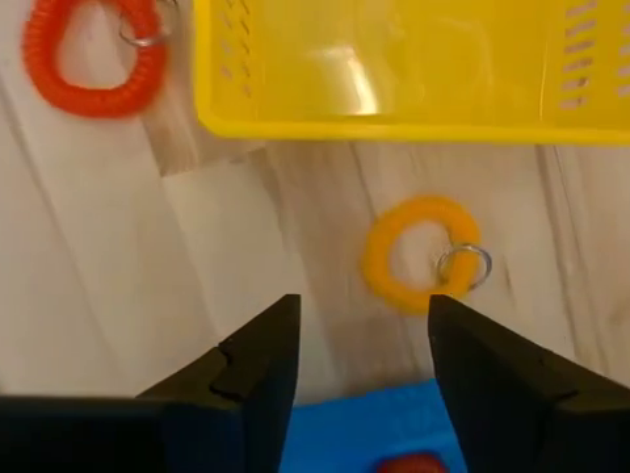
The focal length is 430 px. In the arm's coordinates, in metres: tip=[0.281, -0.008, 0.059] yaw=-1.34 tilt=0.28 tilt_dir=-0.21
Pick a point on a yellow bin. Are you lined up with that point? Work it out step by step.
Yellow bin: at (541, 71)
Going straight down, the gripper lands at: (328, 264)
Error right in the picture ≈ 0.089 m
Error up in the picture ≈ 0.082 m
Picture right, in the arm's axes = (cos(yaw), sin(yaw)) = (cos(-1.34), sin(-1.34)) = (0.229, -0.973)
Picture up, in the arm's axes = (-sin(yaw), cos(yaw)) = (0.973, 0.229)
Move = error right * picture right + error up * picture up = 0.089 * (0.229, -0.973) + 0.082 * (0.973, 0.229) = (0.100, -0.068) m
New position = tip + move = (0.281, -0.008) + (0.100, -0.068) = (0.381, -0.076) m
Length of the move = sqrt(0.100^2 + (-0.068)^2) = 0.121 m
Lined up (within 0.02 m)? 0.121 >= 0.02, so no
